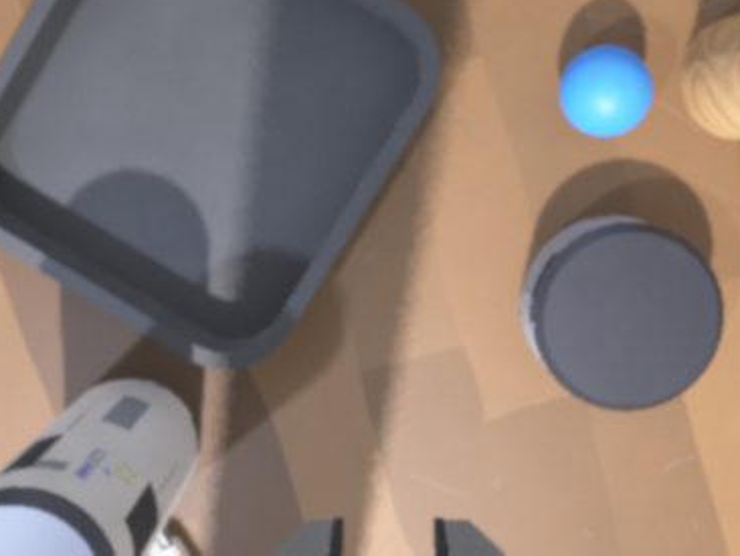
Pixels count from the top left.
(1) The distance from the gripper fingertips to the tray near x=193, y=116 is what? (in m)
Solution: 0.252 m.
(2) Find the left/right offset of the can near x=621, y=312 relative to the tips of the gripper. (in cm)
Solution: 10.2 cm to the right to line up with the can near x=621, y=312.
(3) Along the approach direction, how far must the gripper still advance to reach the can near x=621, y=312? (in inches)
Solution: About 7.6 in, forward only.
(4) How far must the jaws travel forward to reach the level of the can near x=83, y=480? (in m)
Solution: About 0.121 m.
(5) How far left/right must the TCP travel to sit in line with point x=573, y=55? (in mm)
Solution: Looks like 88 mm to the right.
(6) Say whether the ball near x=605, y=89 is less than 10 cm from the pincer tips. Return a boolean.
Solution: False
